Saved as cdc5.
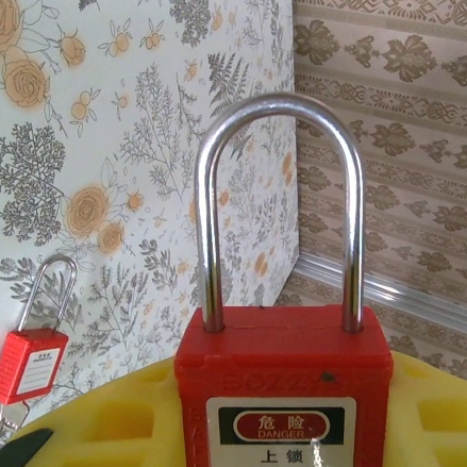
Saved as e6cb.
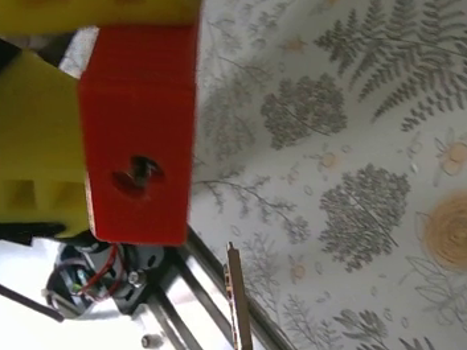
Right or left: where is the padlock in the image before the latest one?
Left

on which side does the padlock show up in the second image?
Left

